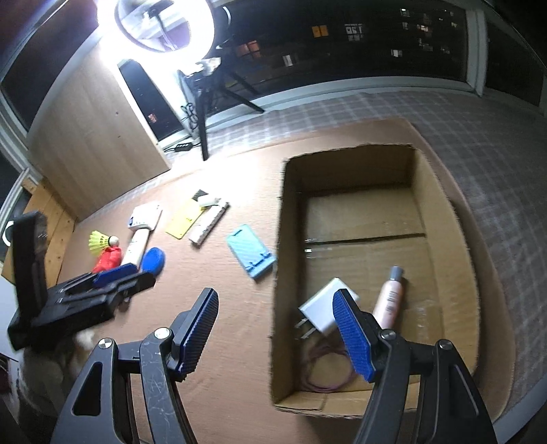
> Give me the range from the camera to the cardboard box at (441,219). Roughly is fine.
approx. 7 inches
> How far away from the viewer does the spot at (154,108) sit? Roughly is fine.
approx. 18 inches
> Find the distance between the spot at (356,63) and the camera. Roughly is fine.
approx. 16 inches
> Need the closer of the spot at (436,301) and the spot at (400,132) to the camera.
the spot at (436,301)
